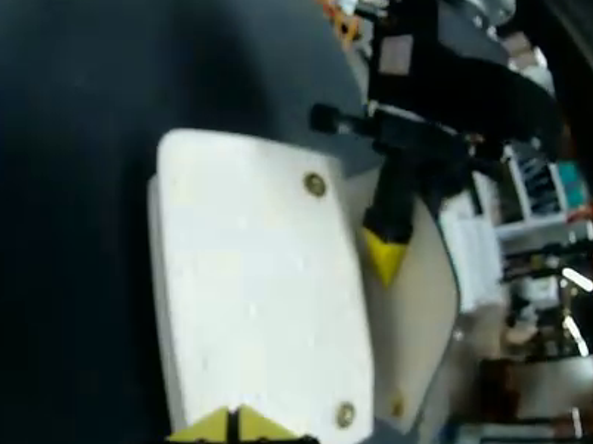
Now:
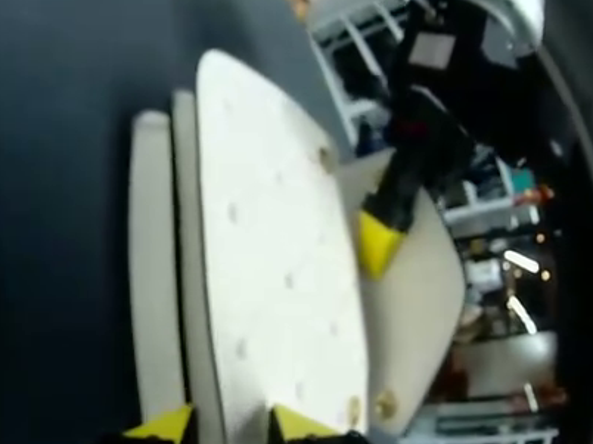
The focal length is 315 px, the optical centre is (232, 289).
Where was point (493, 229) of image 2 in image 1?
[548, 245]
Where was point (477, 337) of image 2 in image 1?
[530, 356]
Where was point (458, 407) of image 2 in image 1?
[503, 429]
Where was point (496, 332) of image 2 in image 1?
[549, 353]
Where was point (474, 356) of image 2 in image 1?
[526, 376]
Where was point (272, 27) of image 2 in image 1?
[295, 49]
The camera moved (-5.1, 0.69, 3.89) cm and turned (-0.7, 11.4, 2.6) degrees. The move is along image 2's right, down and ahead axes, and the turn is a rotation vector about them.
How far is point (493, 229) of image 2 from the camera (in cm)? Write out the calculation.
Match in image 1: (548, 245)
Lens distortion: too large to triangulate
Depth ≈ 201.4 cm
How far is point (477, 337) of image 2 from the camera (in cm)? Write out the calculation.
Match in image 1: (530, 356)
Lens distortion: too large to triangulate
Depth ≈ 374.5 cm
